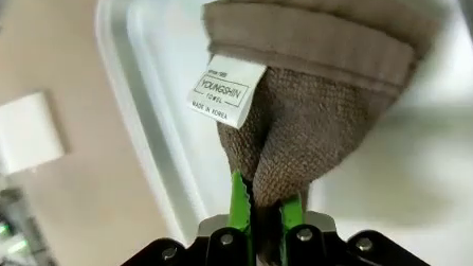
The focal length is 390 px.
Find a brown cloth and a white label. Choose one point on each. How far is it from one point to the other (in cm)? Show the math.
Brown cloth: pixel (341, 45), depth: about 11.2 cm
White label: pixel (221, 94), depth: about 12.2 cm
Difference in the image plane: about 3.9 cm
Depth difference = 12.2 - 11.2 = 1.0 cm
Straight-line distance = sqrt(difference in the image plane^2 + depth difference^2) = sqrt(3.9^2 + 1.0^2) = 4.0 cm
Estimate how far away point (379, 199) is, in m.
0.23
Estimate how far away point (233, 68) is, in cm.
12.4
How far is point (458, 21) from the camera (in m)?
0.17
